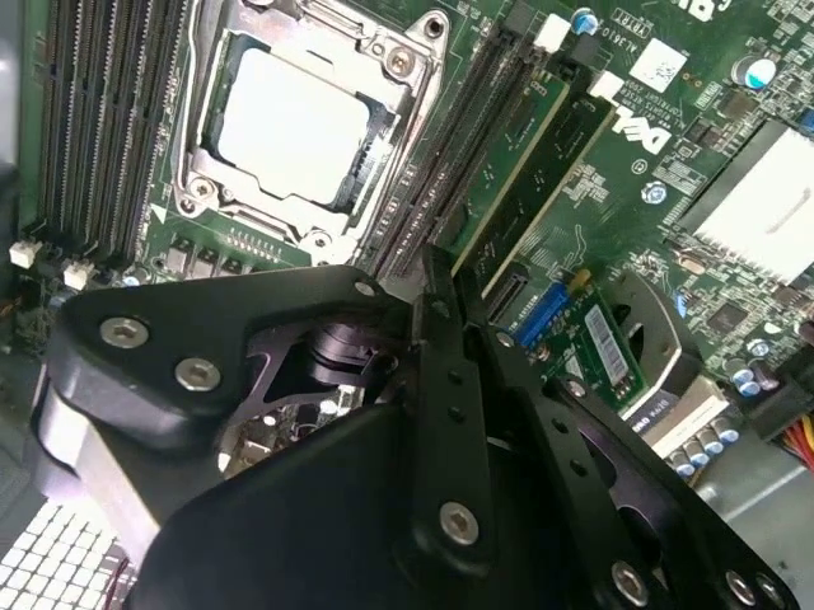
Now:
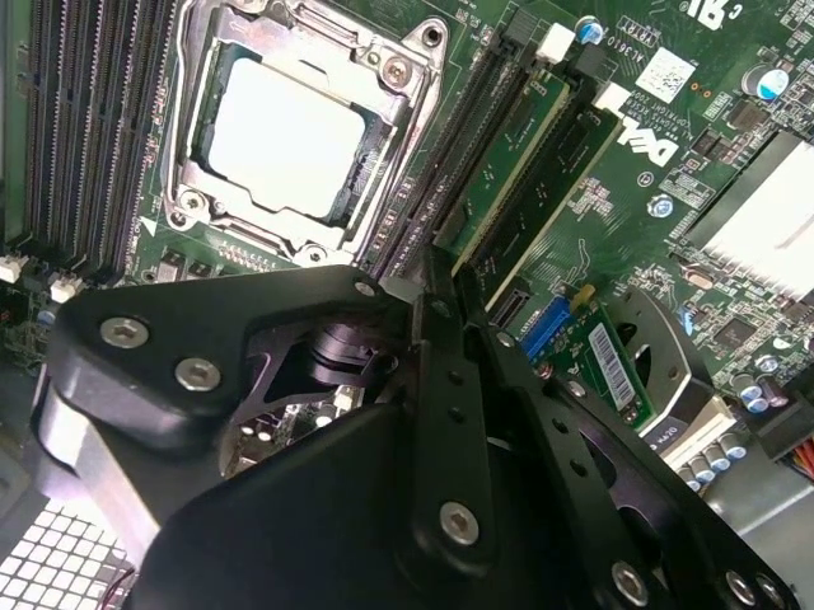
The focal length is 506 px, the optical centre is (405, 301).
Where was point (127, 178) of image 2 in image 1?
[139, 166]
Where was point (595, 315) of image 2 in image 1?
[591, 298]
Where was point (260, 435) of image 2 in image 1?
[265, 419]
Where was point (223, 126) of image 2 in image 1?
[232, 116]
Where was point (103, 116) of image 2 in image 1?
[116, 105]
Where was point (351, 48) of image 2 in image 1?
[356, 39]
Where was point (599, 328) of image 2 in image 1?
[595, 310]
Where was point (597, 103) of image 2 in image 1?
[591, 91]
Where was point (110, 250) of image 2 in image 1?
[121, 237]
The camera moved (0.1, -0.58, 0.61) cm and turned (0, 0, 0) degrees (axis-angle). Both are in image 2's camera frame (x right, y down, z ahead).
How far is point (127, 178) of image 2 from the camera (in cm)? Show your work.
Match in image 1: (139, 166)
Lens distortion: small
Without the rotation = (139, 166) rotated by (0, 0, 0) degrees = (139, 166)
Disparity in x = 139 - 127 = 12 px
Pixels from centre = 139 - 405 = -266 px
Depth = (focal length * move right - pixels from centre * move ahead) / disparity = (506 * 0.1 - (-266) * 0.61) / 12 = (50.6 - (-162.26)) / 12 = 212.86 / 12 = 17.7 cm
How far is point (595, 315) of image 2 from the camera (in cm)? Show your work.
Match in image 1: (591, 298)
Lens distortion: small
Without the rotation = (591, 298) rotated by (0, 0, 0) degrees = (591, 298)
Disparity in y = 298 - 315 = -17 px
Pixels from centre = 298 - 301 = -3 px
Depth = (focal length * move down - pixels from centre * move ahead) / disparity = (506 * (-0.58) - (-3) * 0.61) / (-17) = (-293.48 - (-1.83)) / (-17) = -291.65 / (-17) = 17.2 cm
